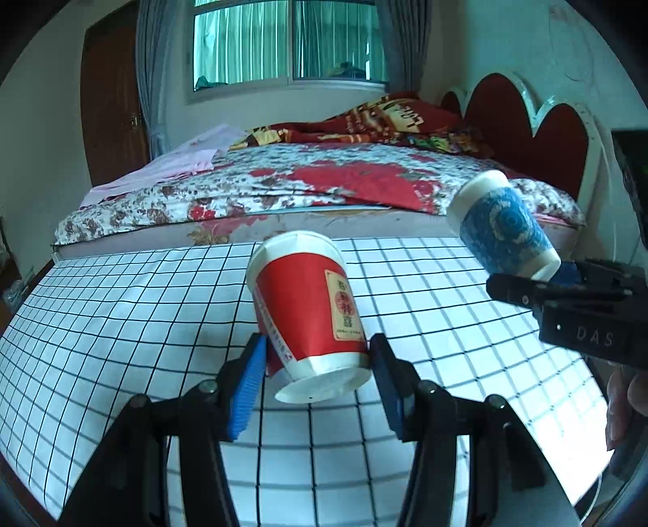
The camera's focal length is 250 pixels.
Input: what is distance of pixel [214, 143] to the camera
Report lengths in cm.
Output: Pixel [214, 143] sits about 116.2 centimetres away.
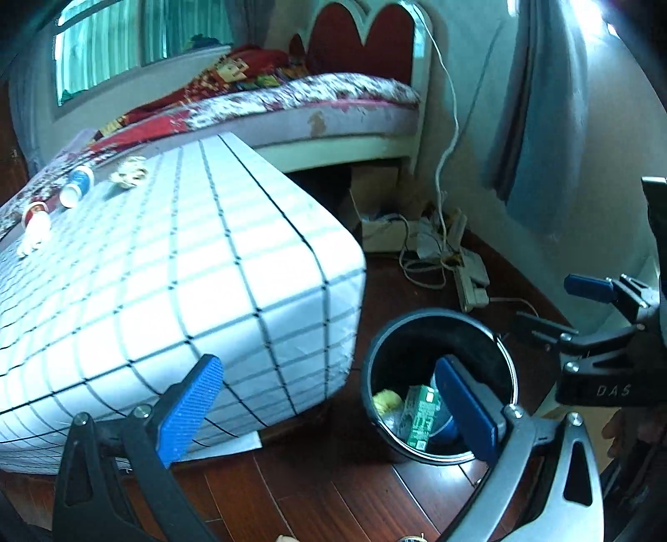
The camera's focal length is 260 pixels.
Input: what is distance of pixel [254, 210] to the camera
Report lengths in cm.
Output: Pixel [254, 210] sits about 20.3 centimetres away.
